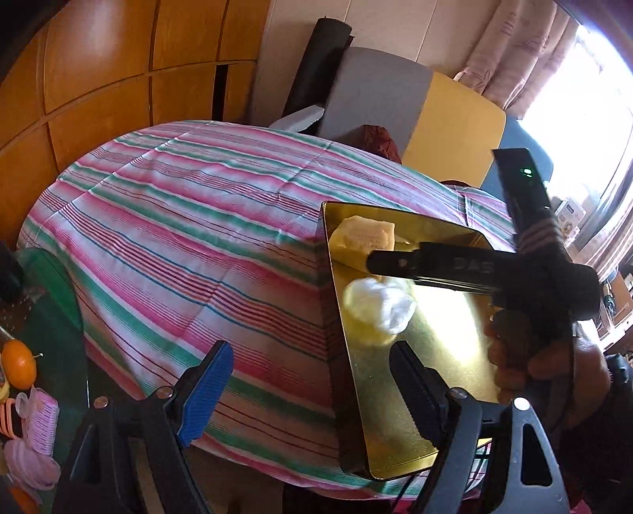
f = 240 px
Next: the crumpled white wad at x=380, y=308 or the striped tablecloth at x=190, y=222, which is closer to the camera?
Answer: the crumpled white wad
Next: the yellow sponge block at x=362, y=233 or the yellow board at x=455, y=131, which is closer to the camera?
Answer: the yellow sponge block
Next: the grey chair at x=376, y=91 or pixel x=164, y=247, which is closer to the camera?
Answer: pixel x=164, y=247
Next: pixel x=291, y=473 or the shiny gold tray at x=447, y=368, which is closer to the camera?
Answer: pixel x=291, y=473
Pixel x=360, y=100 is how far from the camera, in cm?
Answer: ~80 centimeters
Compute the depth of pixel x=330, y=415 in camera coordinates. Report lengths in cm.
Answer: ~18 centimeters
